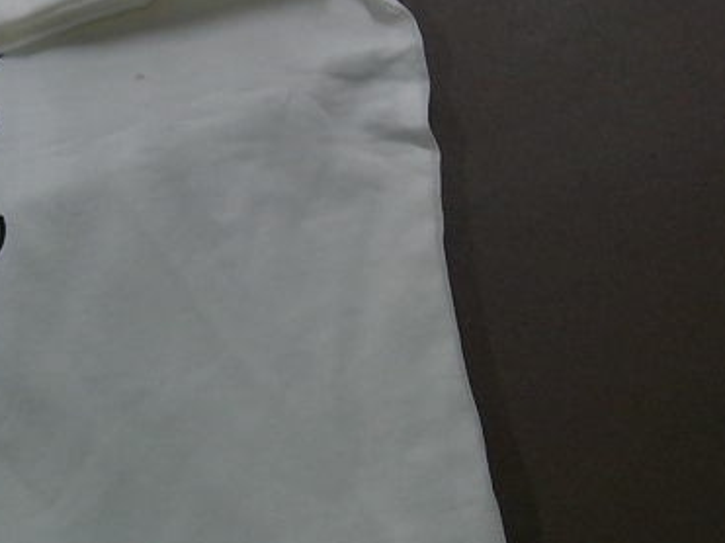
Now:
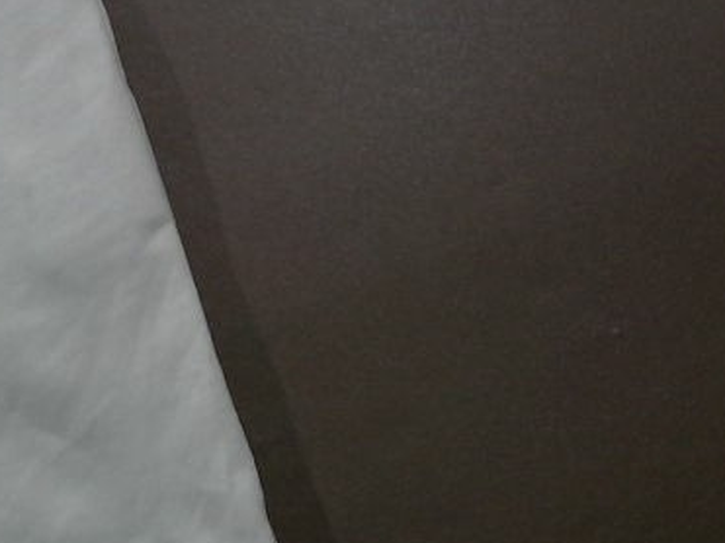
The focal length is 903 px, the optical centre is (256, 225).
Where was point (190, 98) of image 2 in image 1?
[542, 511]
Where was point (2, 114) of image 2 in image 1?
[387, 488]
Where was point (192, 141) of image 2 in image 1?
out of view
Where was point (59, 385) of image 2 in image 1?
out of view
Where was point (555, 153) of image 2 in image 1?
out of view
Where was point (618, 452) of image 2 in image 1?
out of view
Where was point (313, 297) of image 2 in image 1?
out of view
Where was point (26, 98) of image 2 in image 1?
[407, 480]
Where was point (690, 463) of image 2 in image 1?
out of view
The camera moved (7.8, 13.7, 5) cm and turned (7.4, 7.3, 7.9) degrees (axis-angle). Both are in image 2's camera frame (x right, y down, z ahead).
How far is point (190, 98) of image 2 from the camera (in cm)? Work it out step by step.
In image 1: (542, 511)
Lens distortion: small
Without the rotation = (542, 511) rotated by (-7.4, -7.3, -7.9) degrees = (475, 597)
Disparity in y = 597 - 98 = 499 px
Pixels from centre = 597 - 225 = 372 px
Depth = (focal length * move down - pixels from centre * move ahead) / disparity = (903 * 13.7 - 372 * 5) / 499 = (12371.1 - 1860) / 499 = 10511.1 / 499 = 21.1 cm
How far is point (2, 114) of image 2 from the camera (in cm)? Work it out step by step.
In image 1: (387, 488)
Lens distortion: small
Without the rotation = (387, 488) rotated by (-7.4, -7.3, -7.9) degrees = (319, 602)
Disparity in y = 602 - 114 = 488 px
Pixels from centre = 602 - 225 = 377 px
Depth = (focal length * move down - pixels from centre * move ahead) / disparity = (903 * 13.7 - 377 * 5) / 488 = (12371.1 - 1885) / 488 = 10486.1 / 488 = 21.5 cm
